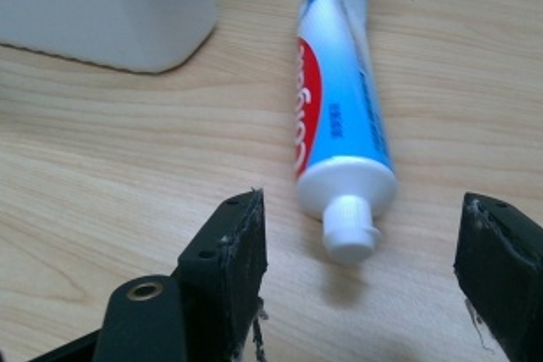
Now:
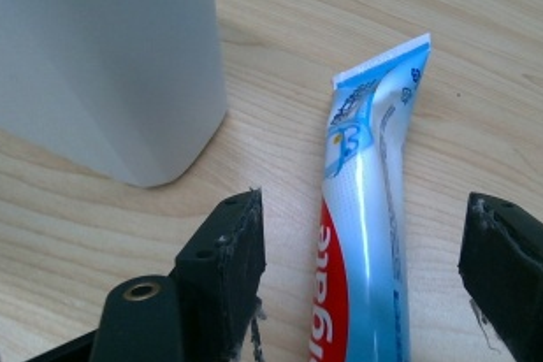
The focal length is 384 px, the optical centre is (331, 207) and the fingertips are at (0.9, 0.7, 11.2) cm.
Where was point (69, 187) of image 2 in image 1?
[91, 81]
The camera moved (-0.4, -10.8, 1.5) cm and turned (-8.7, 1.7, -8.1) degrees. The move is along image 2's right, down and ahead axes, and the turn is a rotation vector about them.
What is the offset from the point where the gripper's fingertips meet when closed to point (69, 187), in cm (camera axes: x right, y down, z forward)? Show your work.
Same point in image 1: (91, 81)
Lens distortion: small
Corrected for the turn = (91, 81) rotated by (8.7, -1.7, 8.1) degrees = (83, -28)
Parallax in y = -28 - 187 = -215 px
Pixels from centre = -28 - 207 = -235 px
Depth = (focal length · move down - pixels from centre · move ahead) / parallax = (384 · (-10.8) - (-235) · 1.5) / (-215) = (-4147.2 - (-352.5)) / (-215) = -3794.7 / (-215) = 17.6 cm
Right of the camera = (x - centre x) · depth / focal length = (69 - 331) · 17.6 / 384 = -12.0 cm
Down from the camera = (y - centre y) · depth / focal length = (187 - 207) · 17.6 / 384 = -0.9 cm
From the fingertips = (right, down, depth) - fingertips = (-12.0, -0.9, 17.6) - (0.9, 0.7, 11.2) = (-12.9, -1.6, 6.4) cm
If I closed now, would that point be between the fingertips? no
